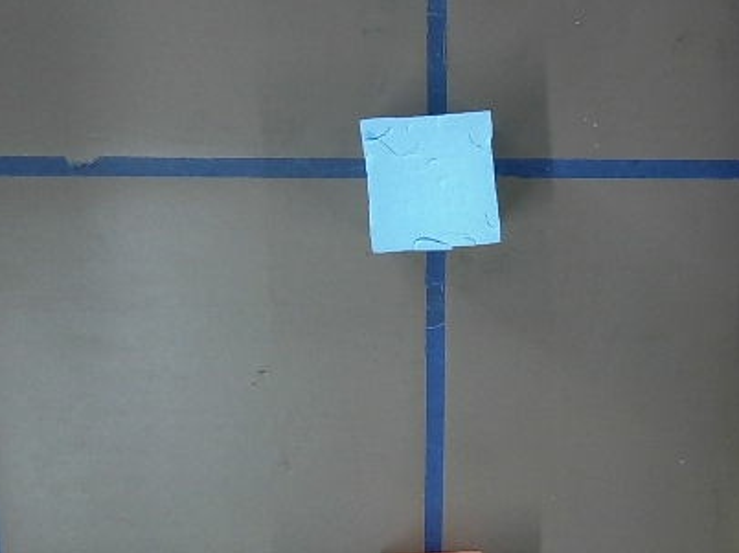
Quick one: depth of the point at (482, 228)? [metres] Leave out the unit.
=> 0.385
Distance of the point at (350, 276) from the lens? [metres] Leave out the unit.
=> 0.453
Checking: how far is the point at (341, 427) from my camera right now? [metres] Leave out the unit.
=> 0.466
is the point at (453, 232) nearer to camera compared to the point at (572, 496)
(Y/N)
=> Y
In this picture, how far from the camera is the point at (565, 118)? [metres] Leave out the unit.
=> 0.433
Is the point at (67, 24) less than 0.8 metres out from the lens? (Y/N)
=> Y
